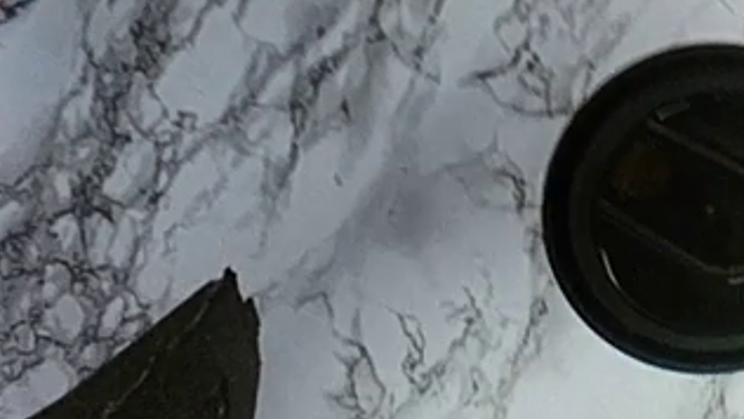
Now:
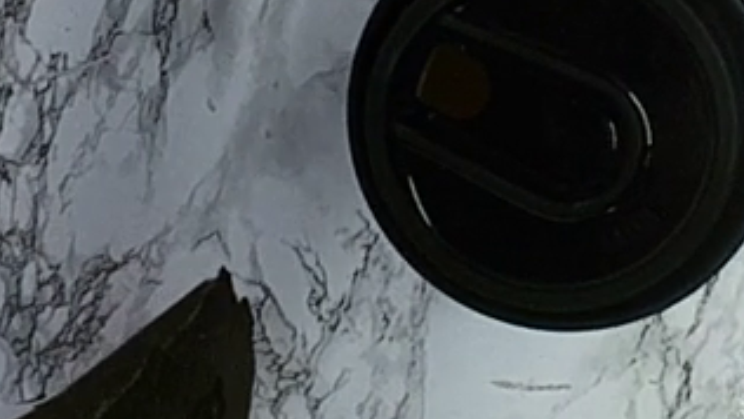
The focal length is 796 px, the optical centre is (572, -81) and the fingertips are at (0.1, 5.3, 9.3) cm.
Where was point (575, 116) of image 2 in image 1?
[732, 204]
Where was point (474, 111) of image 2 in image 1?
[653, 194]
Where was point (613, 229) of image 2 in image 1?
out of view
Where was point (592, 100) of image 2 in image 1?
out of view
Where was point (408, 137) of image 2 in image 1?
[604, 208]
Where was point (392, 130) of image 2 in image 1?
[596, 202]
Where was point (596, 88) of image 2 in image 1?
out of view
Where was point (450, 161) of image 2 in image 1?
[635, 229]
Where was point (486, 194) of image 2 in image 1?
[658, 256]
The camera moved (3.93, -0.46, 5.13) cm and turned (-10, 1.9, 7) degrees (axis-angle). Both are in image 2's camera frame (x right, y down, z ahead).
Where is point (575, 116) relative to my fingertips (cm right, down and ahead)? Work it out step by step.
In image 1: (732, 204)
Lens distortion: too large to triangulate
Depth: about 14.3 cm
Right of the camera = (x - centre x) * depth / focal length = (575 - 572) * 14.3 / 796 = 0.1 cm
Down from the camera = (y - centre y) * depth / focal length = (116 - (-81)) * 14.3 / 796 = 3.5 cm
From the fingertips = (right, down, depth) - fingertips = (0.1, 3.5, 14.3) - (0.1, 5.3, 9.3) = (0.0, -1.8, 5.0) cm
Between the fingers? no
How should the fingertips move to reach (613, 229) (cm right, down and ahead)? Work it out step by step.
In image 1: out of view, so can't triangulate
Depth: about 14.0 cm
Right of the camera: about 0.7 cm
Down from the camera: about 5.7 cm
From the fingertips = (right, down, depth) - fingertips = (0.7, 5.7, 14.0) - (0.1, 5.3, 9.3) = (0.6, 0.4, 4.7) cm
Between the fingers? no
